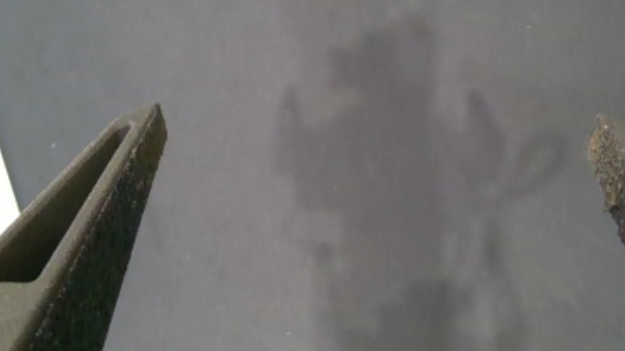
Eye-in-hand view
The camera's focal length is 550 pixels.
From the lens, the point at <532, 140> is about 0.312 metres away.
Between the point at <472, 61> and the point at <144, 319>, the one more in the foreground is the point at <472, 61>.
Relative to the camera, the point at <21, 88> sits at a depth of 0.343 metres.
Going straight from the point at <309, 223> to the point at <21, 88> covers 0.199 metres.
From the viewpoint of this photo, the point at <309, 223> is 0.345 metres away.
